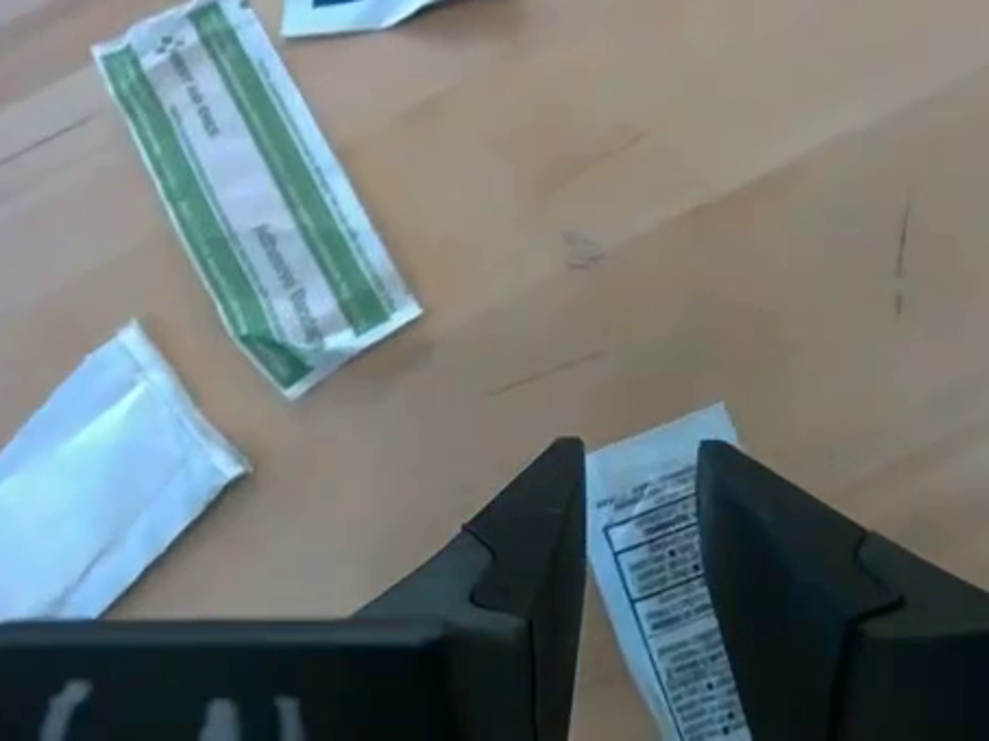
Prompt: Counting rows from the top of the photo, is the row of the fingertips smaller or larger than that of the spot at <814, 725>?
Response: smaller

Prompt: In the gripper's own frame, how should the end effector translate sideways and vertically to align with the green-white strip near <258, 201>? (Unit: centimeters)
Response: left by 7.3, up by 3.7

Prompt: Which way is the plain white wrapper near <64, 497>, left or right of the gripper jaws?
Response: left

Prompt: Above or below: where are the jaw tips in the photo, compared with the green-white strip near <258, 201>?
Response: below

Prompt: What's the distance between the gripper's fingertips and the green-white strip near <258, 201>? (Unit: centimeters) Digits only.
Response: 9.2

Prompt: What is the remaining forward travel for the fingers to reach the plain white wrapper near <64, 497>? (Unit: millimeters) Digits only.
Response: 18

